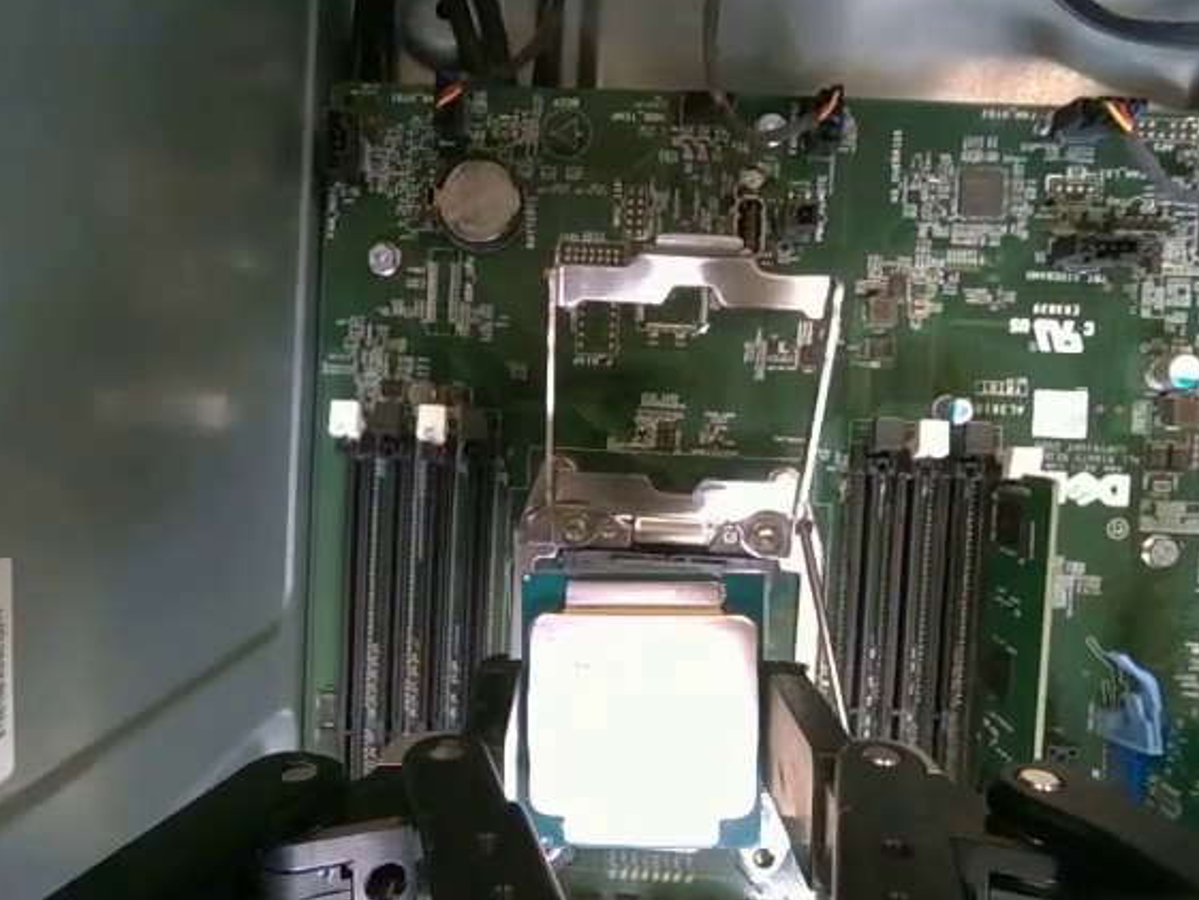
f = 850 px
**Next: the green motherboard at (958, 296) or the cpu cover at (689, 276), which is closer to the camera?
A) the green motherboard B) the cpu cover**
B

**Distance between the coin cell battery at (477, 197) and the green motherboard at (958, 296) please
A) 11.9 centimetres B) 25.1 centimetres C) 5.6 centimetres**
A

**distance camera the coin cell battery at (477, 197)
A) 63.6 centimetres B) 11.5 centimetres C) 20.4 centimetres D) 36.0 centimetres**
C

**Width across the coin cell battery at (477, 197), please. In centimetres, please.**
2.1 centimetres.

